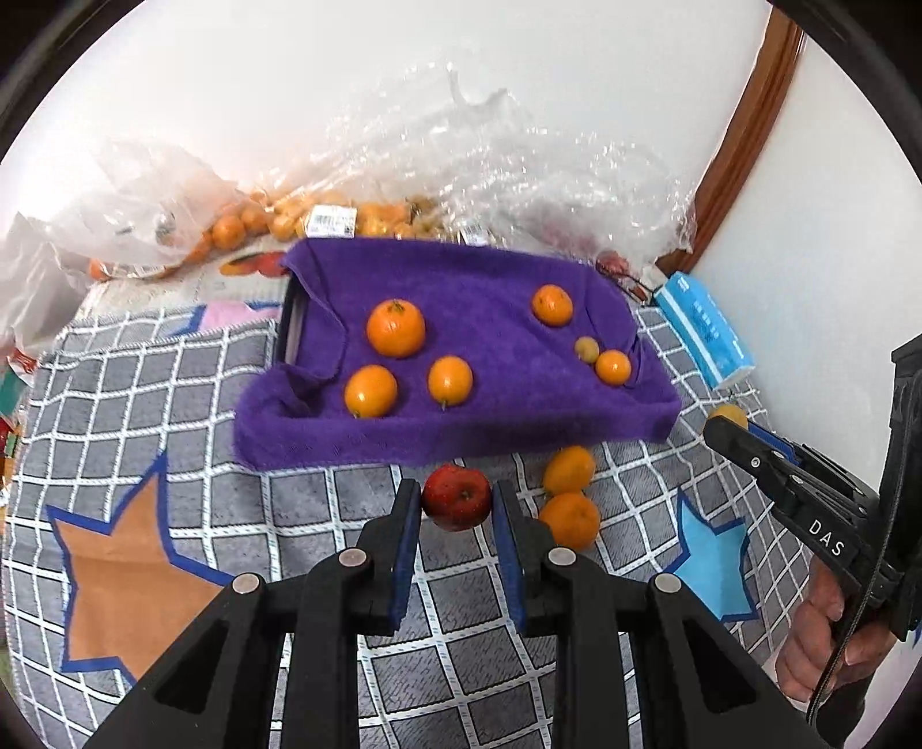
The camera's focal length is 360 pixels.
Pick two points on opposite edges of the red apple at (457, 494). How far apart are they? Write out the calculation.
True size ≈ 2.2 cm
Edge pixels: (448, 530), (465, 468)
Size in pixels = √((465 - 448)² + (530 - 468)²) = 64 px
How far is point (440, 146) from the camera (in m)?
0.323
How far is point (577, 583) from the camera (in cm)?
6.5
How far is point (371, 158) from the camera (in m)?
0.307
